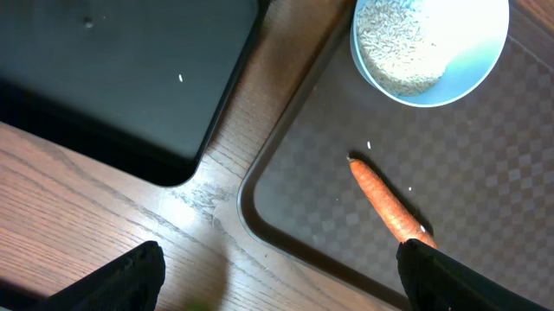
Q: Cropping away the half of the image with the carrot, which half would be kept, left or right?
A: Left.
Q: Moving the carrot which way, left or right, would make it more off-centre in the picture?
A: Right.
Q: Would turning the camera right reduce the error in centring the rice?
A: Yes.
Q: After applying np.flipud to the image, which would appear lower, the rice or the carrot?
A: The rice.
